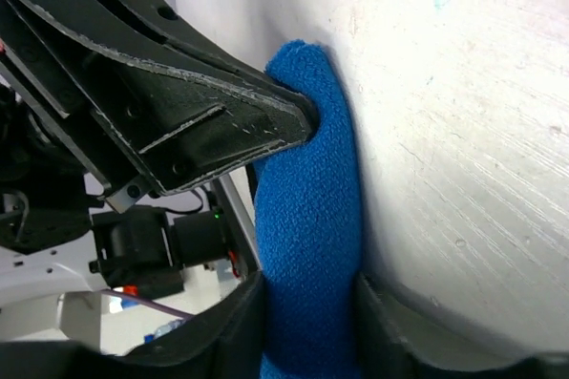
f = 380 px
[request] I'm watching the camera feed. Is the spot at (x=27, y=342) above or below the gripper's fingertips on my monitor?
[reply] below
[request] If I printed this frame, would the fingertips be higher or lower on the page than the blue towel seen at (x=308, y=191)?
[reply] lower
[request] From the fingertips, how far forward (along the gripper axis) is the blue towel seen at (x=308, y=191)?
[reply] 0.6 inches
